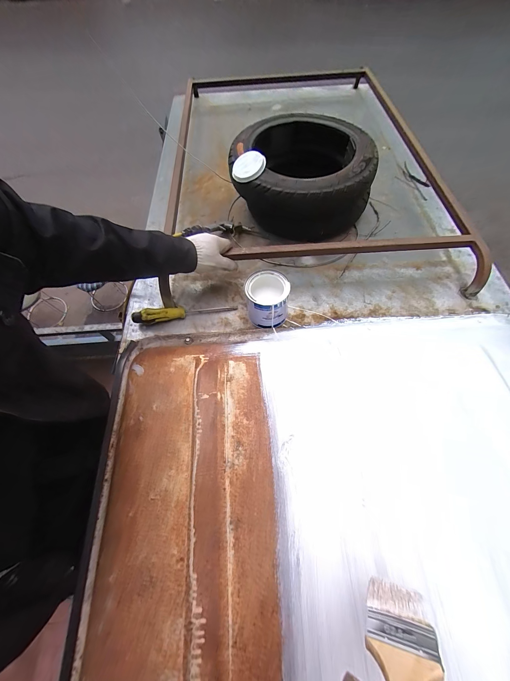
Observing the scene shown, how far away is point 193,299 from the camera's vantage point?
1.996ft

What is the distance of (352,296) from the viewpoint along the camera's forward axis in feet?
1.949

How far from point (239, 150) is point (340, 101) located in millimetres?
801

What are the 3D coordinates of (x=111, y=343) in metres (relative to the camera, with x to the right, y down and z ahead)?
(-0.802, 0.014, 1.420)

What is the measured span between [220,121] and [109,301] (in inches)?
76.28

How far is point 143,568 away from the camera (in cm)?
33.0

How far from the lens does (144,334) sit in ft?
1.850

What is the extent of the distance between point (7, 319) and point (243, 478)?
0.329m

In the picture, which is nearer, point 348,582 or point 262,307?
point 348,582

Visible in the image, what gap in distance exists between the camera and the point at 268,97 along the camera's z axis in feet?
3.429

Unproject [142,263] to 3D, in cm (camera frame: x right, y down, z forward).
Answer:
(-19.5, -13.3, 43.9)

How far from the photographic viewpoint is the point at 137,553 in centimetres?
33.8

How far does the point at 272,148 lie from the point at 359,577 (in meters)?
0.921

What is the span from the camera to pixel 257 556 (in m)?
0.327

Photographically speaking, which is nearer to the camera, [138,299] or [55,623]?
[138,299]

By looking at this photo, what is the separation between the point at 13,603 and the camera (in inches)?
9.65

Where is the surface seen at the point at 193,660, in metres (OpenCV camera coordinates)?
(-0.069, 0.359, 0.286)

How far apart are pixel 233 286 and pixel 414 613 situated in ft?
1.919

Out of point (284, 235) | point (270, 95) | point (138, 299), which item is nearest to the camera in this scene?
point (138, 299)

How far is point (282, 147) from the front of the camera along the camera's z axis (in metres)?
0.721

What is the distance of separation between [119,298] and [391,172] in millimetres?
2323

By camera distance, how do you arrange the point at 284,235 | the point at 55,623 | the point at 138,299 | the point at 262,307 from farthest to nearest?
1. the point at 55,623
2. the point at 284,235
3. the point at 138,299
4. the point at 262,307

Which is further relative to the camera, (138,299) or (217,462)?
(138,299)
